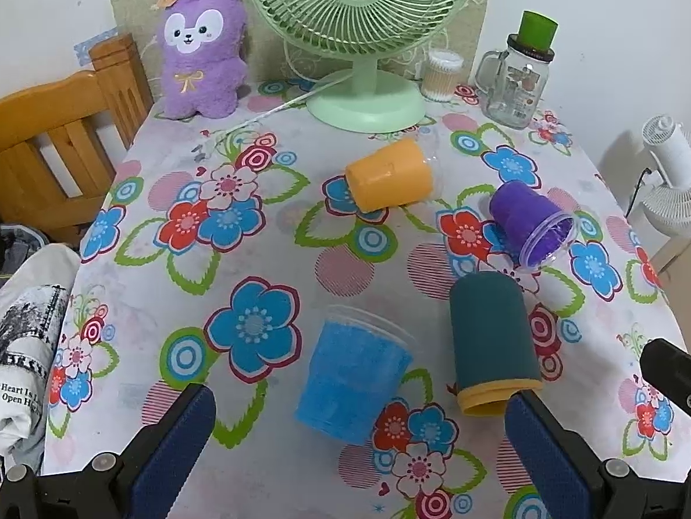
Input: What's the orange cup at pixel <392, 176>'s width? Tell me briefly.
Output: Approximately 0.081 metres.
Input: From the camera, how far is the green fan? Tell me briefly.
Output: Estimated at 0.275 metres.
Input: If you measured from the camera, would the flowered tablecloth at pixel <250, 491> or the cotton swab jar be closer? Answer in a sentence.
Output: It looks like the flowered tablecloth is nearer.
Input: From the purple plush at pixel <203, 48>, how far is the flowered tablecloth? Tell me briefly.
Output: Approximately 0.510 metres.
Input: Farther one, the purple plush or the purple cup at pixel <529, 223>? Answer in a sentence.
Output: The purple plush is more distant.
